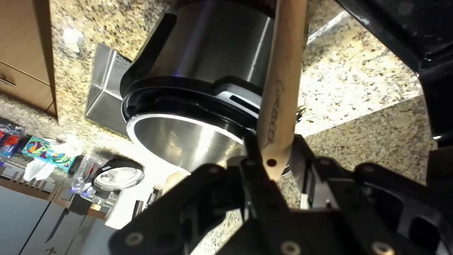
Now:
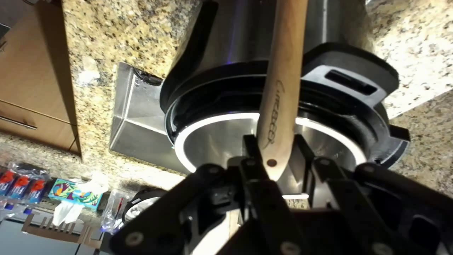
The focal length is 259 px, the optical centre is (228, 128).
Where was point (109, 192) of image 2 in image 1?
[82, 156]
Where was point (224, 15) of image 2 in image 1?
[178, 30]
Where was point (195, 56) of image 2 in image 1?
[146, 62]
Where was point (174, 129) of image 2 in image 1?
[127, 115]
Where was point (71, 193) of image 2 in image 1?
[45, 152]
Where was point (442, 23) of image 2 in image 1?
[361, 60]
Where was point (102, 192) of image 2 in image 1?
[75, 155]
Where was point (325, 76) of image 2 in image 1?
[230, 98]
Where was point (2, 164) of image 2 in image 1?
out of view
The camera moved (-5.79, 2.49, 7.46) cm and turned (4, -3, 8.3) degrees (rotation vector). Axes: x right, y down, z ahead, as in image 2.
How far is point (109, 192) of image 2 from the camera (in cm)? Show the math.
Same point in image 1: (82, 156)
Lens distortion: small
With the camera's turn undone = (82, 156) rotated by (-4, 3, -8.3) degrees = (104, 193)
Disparity in x = 104 − 109 = -5 px, too small to triangulate
Depth ≈ 136.6 cm
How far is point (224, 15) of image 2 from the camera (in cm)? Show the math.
Same point in image 1: (178, 30)
Lens distortion: small
With the camera's turn undone = (178, 30) rotated by (-4, 3, -8.3) degrees = (181, 58)
Disparity in x = 181 − 224 = -43 px
Pixels from centre = 181 − 228 = -47 px
Depth = (focal length × move right − pixels from centre × move ahead) / disparity = (259 × (-5.79) − (-47) × 7.46) / (-43) = (-1499.61 − (-350.62)) / (-43) = -1148.99 / (-43) = 26.7 cm
